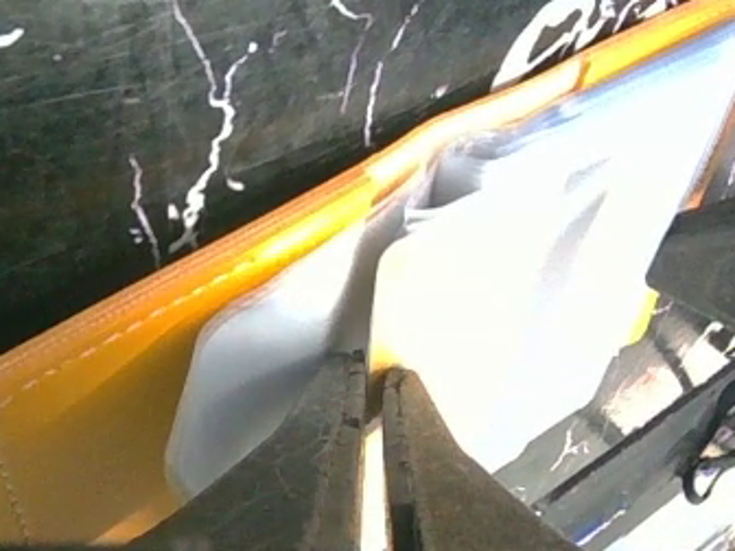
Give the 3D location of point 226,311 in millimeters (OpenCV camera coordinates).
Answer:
(-18, 4, 119)

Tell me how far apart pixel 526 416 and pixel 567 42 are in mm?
87

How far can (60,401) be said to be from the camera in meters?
0.112

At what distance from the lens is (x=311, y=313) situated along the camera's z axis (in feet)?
0.424

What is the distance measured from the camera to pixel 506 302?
161 mm

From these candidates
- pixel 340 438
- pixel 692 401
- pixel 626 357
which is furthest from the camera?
pixel 692 401

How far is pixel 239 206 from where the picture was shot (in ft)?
0.394

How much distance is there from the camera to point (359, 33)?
112mm

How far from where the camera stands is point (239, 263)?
11.8 centimetres

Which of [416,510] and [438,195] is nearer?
[416,510]

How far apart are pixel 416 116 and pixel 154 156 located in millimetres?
41

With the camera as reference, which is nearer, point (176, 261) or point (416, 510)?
point (416, 510)

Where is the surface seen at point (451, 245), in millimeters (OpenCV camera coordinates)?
(12, -4, 138)

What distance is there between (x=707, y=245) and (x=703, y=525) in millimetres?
378

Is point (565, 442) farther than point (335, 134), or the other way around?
point (565, 442)

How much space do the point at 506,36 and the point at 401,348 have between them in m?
0.049

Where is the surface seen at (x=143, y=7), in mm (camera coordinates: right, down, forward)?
(-21, -26, 91)

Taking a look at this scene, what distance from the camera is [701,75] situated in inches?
6.25

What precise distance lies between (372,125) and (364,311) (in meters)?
0.028

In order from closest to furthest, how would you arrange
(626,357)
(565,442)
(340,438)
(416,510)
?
(416,510)
(340,438)
(626,357)
(565,442)

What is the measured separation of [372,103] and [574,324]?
0.081 m

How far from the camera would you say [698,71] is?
0.519 feet

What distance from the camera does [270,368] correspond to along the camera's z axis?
129 millimetres
